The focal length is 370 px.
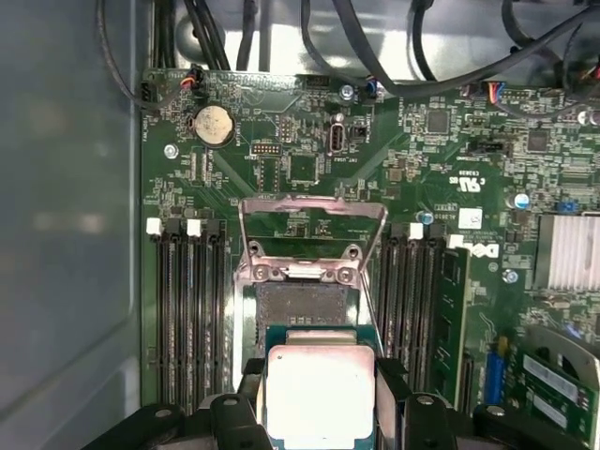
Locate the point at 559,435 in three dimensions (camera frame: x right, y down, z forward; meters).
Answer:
(0.067, 0.053, 0.094)

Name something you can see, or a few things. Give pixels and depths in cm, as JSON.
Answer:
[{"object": "open socket", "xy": [305, 304], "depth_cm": 21.0}, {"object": "green motherboard", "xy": [280, 159], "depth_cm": 20.8}]

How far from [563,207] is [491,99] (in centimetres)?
7.7

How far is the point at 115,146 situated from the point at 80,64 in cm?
4.3

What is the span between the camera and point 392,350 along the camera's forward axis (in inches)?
8.51

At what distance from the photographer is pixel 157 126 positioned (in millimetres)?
204

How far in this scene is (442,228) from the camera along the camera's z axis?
19.6cm

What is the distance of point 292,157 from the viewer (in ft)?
0.681

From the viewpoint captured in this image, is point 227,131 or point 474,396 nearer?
point 227,131

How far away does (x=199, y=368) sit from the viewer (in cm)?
21.4

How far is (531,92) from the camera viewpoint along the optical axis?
20.9 cm

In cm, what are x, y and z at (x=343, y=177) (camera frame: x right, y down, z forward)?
(2.5, -3.0, 21.0)

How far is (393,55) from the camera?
217mm

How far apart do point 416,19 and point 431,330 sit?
0.583 feet

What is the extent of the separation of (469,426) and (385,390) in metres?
0.030

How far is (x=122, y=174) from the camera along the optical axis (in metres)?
0.189

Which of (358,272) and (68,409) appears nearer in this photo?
(68,409)
